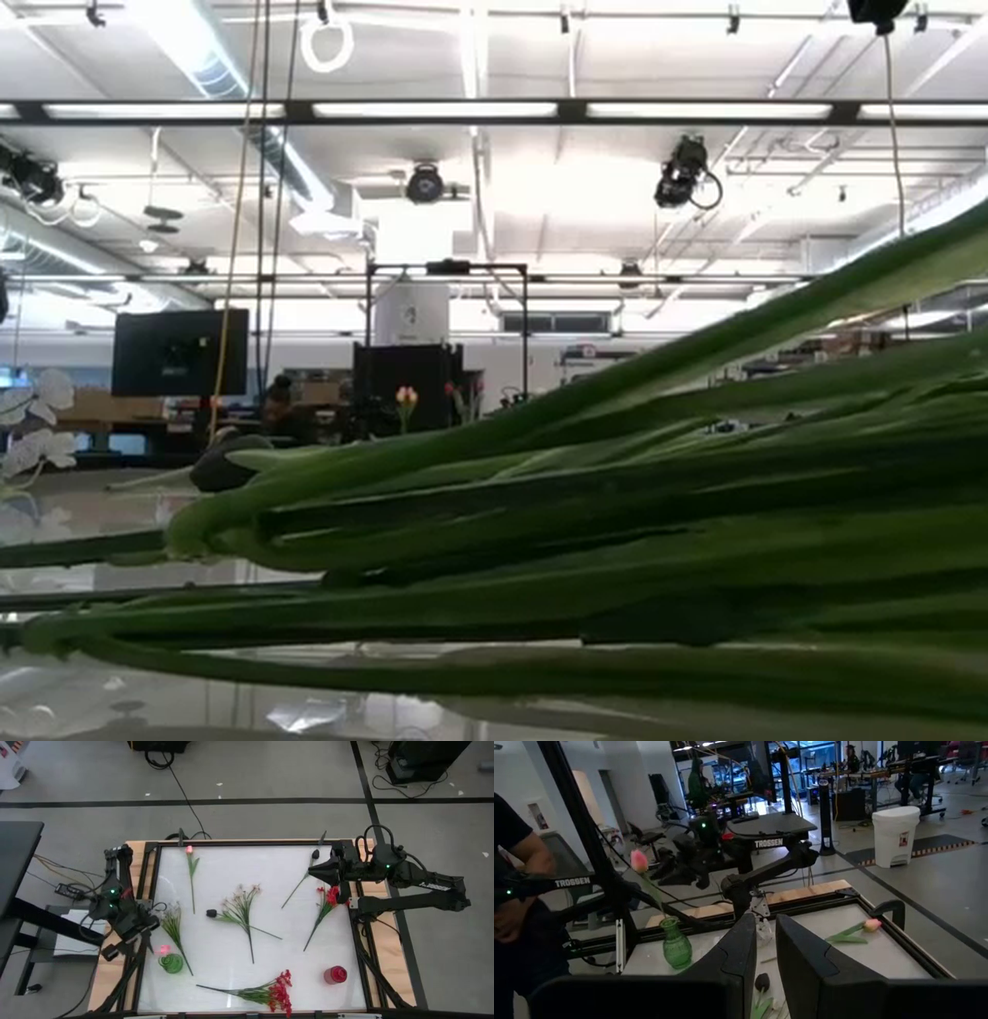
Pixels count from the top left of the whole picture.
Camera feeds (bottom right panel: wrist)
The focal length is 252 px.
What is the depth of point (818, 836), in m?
3.827
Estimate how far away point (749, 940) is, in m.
0.079
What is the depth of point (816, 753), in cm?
476.6
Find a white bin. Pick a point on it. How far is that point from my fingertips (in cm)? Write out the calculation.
Where the fingertips would meet: pixel (767, 924), depth ≈ 10.9 cm
White bin: pixel (896, 835), depth ≈ 271.0 cm
Forward = object depth - fingertip depth = 271.0 - 10.9 = 260.1 cm
Right of the fingertips ≈ 165.9 cm
Down from the fingertips ≈ -51.4 cm
Straight-line distance = sqrt(forward^2 + right^2 + down^2) = sqrt(260.1^2 + 165.9^2 + (-51.4)^2) = 312.8 cm
